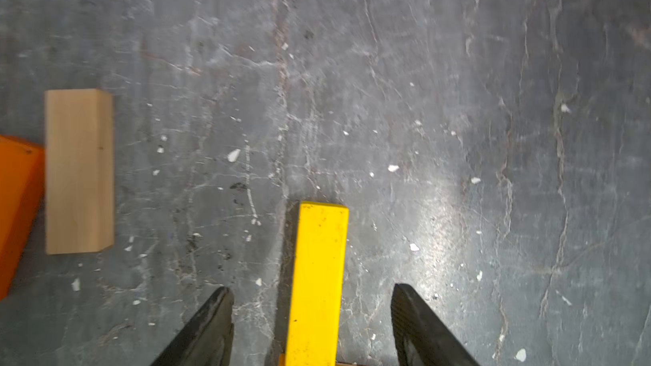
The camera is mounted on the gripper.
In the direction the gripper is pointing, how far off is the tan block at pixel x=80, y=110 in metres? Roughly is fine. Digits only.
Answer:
0.09
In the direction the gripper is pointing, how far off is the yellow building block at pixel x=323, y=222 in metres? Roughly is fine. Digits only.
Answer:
0.06
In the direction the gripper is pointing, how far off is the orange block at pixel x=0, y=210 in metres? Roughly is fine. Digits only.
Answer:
0.06
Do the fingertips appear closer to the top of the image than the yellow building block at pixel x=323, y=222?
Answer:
no
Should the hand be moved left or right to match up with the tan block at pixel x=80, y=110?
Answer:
left
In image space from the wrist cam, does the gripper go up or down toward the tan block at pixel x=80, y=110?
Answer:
up
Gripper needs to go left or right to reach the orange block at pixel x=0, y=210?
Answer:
left
